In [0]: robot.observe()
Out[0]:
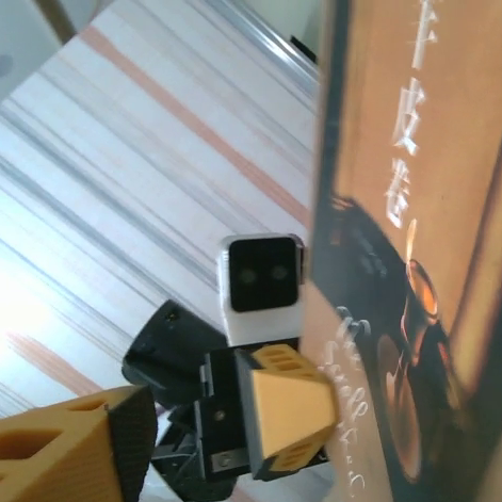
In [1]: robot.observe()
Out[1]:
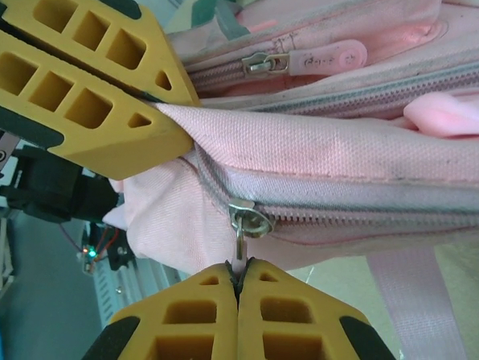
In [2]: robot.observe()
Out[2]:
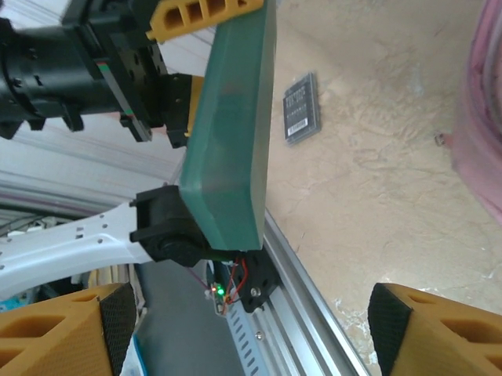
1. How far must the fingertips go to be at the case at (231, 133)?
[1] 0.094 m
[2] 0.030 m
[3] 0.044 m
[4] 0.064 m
4
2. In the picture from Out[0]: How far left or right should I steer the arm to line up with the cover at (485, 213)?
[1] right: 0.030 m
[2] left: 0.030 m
1
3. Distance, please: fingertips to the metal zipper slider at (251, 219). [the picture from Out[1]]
0.019 m
